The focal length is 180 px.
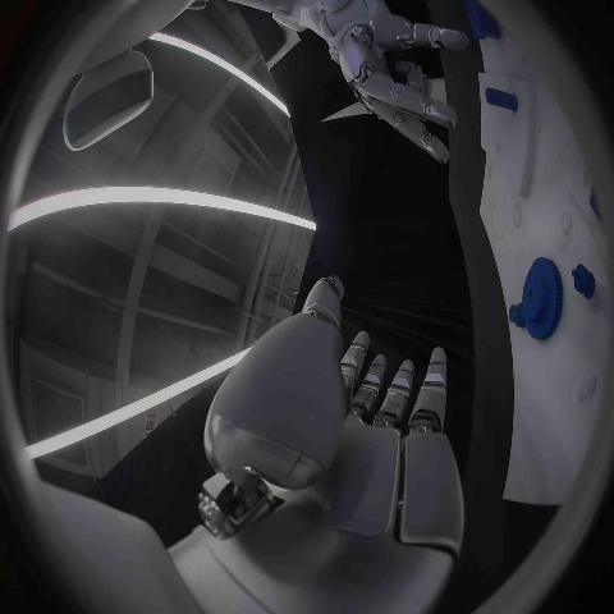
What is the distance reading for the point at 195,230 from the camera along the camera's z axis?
5.578 ft

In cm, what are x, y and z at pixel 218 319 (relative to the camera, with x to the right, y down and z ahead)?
(-127.1, 12.1, 223.0)

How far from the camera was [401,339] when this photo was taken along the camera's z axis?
90.3 cm

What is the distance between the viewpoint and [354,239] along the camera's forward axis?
1.384 m

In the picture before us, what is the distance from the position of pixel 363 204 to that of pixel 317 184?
41.0 centimetres

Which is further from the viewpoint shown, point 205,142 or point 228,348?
point 228,348

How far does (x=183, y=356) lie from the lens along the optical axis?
1994mm

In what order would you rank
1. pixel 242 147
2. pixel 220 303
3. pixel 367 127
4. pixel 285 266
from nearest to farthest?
pixel 367 127 → pixel 242 147 → pixel 220 303 → pixel 285 266

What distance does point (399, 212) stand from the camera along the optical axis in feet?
3.834

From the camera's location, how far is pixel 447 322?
0.830 m

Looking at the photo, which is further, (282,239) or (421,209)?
(282,239)

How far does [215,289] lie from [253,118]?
1.868 metres

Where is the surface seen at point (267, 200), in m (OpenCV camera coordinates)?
(-0.585, -1.211, 2.233)

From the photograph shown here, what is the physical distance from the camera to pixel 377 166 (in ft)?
3.357

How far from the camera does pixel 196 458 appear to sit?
59.5 cm

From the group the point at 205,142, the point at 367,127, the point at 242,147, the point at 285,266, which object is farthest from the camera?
the point at 285,266

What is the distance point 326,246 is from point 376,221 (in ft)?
1.533

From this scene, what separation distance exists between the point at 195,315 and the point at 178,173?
4.463 ft

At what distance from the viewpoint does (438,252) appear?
98.0 centimetres

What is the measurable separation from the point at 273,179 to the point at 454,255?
7.618ft

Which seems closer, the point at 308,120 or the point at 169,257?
the point at 308,120

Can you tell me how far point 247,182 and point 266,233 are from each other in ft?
2.068

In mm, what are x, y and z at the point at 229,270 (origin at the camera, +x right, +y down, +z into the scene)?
(-1072, -404, 2177)
